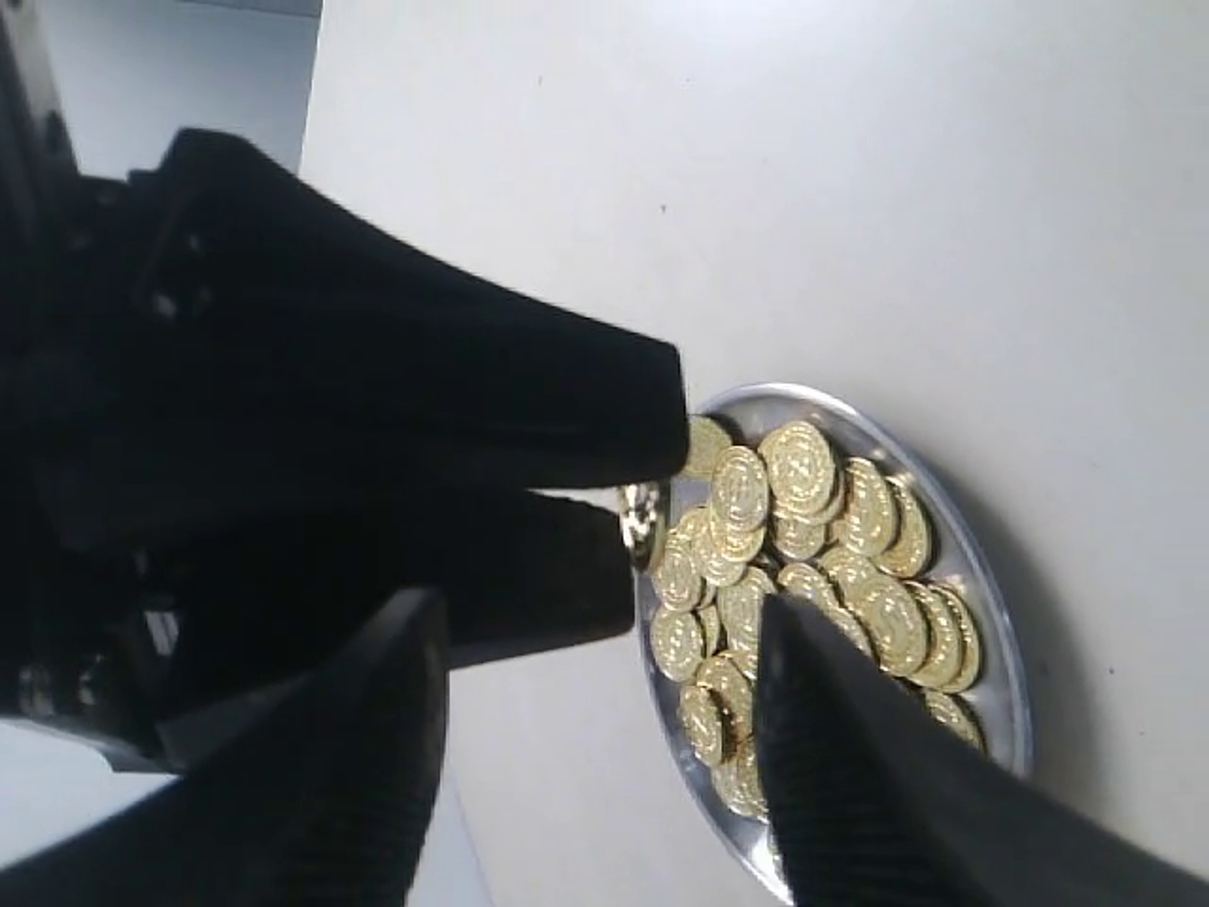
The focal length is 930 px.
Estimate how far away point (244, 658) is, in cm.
14.2
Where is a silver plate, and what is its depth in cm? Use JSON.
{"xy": [758, 407], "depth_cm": 36.8}
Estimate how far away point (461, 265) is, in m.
0.635
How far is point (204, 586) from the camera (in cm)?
14.2
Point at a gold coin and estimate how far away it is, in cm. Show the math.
Pixel: (677, 641)
Edge pixels: (677, 613), (677, 681)
Apparent size = 681 - 613 = 68 px
Real size ≈ 3.1 cm
Distance from the camera = focal length × real size / apparent size = 930 × 3.1 / 68 = 42.4 cm
